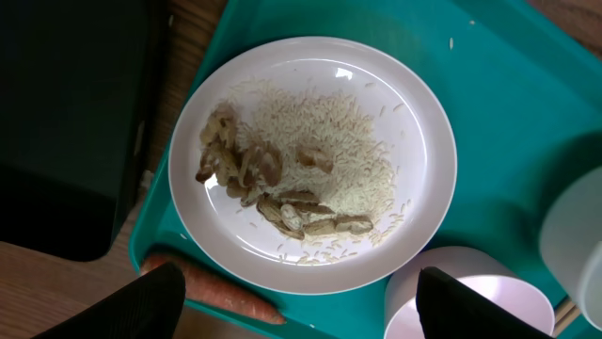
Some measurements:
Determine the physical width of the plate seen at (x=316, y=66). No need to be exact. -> 18 centimetres
